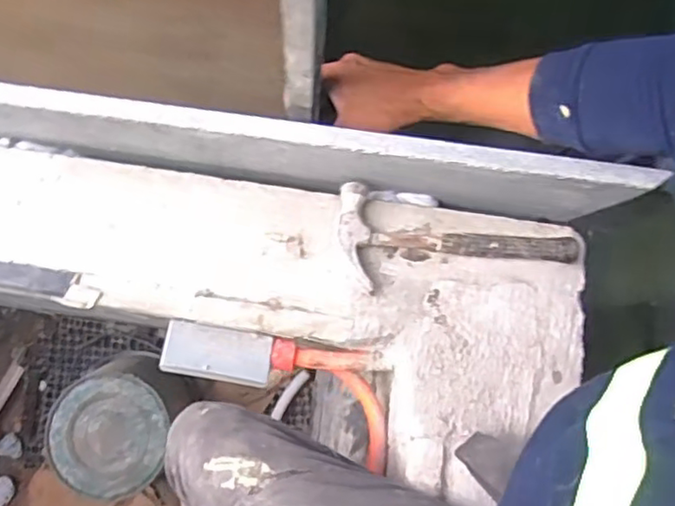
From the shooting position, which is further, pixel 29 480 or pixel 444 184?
pixel 29 480

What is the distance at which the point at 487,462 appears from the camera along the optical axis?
1.735 feet

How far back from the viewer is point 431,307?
0.634m

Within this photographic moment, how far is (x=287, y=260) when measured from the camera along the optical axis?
62.5cm

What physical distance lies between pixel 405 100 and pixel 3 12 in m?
0.553

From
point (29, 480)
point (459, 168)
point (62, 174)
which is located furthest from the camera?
point (29, 480)

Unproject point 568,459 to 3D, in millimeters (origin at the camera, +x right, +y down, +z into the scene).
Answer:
(137, 124, 399)

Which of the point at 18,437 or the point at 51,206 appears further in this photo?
the point at 18,437

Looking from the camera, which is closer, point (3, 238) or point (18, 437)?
point (3, 238)

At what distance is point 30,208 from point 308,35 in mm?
352

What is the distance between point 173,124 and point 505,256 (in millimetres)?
345

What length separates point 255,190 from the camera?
0.636 m

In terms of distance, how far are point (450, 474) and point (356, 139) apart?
1.059 feet

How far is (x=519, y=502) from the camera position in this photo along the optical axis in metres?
0.457

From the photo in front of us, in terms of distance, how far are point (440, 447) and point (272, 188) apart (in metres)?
0.297

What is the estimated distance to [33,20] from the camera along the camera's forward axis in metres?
0.777

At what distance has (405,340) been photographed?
0.628 m

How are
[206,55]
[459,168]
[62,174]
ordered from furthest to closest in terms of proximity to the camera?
[206,55]
[62,174]
[459,168]

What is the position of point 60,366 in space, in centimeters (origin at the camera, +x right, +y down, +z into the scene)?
(-75.4, 31.1, 164.1)

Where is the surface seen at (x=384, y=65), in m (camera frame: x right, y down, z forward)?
(0.045, -0.183, 0.616)

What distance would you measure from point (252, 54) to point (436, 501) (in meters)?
0.576

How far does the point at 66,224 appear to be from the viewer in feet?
1.980

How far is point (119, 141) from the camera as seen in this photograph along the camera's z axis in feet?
1.970
